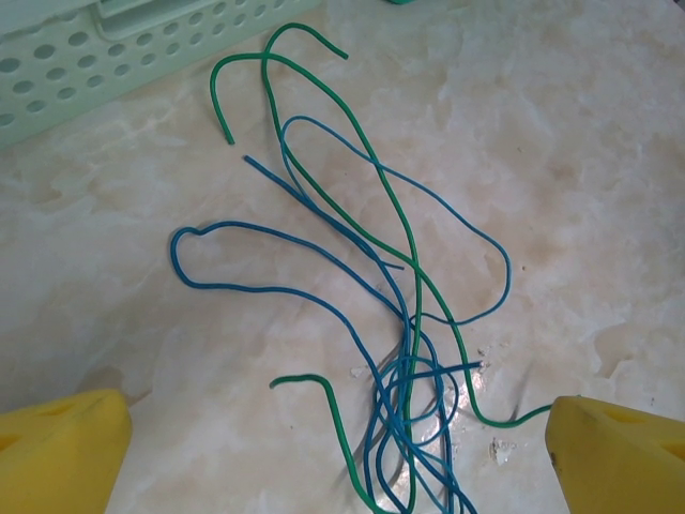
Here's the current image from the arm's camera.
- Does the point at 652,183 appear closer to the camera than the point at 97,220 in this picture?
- no
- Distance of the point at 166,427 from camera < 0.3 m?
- yes
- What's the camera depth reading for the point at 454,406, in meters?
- ~0.229 m
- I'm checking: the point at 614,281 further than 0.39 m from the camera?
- no
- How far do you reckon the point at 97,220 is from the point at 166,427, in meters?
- ~0.110 m
